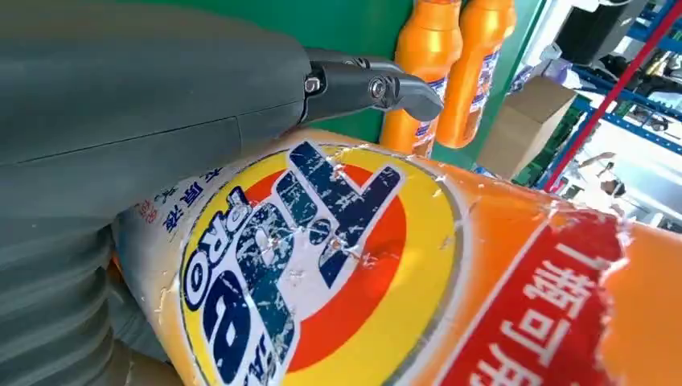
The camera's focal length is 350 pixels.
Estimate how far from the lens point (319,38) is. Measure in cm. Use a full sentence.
Point (319,38) sits 33.0 cm from the camera.
